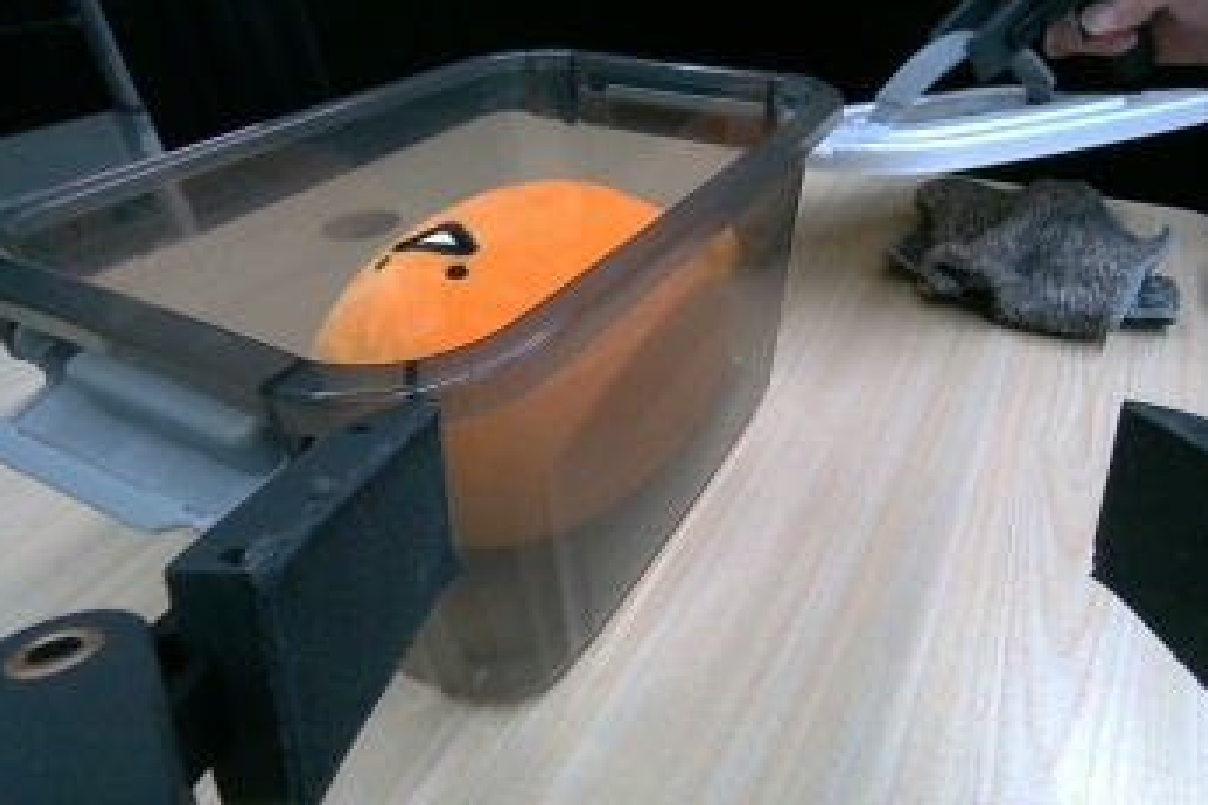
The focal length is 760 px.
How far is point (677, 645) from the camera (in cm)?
23.7
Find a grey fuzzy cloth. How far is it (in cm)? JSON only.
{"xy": [1031, 253], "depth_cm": 39.7}
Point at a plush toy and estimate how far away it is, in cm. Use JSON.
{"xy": [551, 456], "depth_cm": 17.7}
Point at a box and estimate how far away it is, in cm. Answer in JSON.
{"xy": [159, 278], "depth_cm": 22.8}
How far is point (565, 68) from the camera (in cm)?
33.7
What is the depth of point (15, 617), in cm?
24.8
